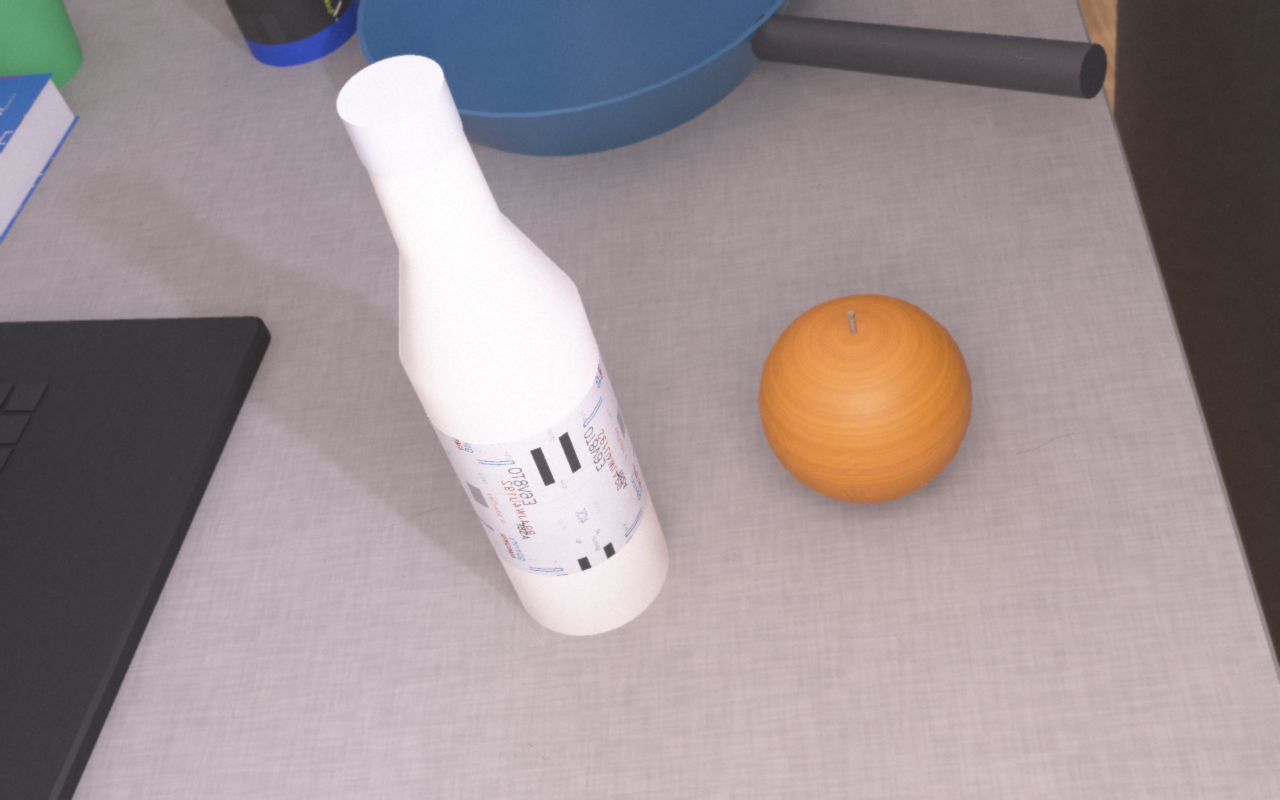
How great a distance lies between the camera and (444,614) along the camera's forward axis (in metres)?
0.572

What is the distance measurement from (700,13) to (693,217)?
6.02 inches

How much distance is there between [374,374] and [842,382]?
24.2 centimetres

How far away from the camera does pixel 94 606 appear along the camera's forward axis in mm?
596

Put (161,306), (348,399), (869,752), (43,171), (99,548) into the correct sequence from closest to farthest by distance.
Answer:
(869,752), (99,548), (348,399), (161,306), (43,171)

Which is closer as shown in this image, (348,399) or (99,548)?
(99,548)

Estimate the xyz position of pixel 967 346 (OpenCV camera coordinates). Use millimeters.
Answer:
(133, -22, 602)

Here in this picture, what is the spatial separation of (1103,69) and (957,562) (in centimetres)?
21.5

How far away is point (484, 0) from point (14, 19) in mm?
264

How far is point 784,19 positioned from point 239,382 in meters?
0.301

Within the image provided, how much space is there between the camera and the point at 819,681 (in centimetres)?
51.9

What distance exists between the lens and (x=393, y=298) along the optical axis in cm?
69.6

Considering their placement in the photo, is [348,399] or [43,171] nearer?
[348,399]

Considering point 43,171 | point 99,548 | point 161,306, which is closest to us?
point 99,548

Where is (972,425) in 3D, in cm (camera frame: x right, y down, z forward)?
(12.9, 1.0, 57.6)

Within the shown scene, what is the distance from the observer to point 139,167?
809mm

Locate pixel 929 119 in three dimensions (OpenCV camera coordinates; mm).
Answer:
(136, -131, 696)

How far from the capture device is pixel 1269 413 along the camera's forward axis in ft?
4.083

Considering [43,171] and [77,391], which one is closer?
[77,391]

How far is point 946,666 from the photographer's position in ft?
1.679

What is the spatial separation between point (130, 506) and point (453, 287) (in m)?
0.266

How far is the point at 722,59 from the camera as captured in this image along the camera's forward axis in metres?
0.694

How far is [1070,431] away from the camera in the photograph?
0.564 m
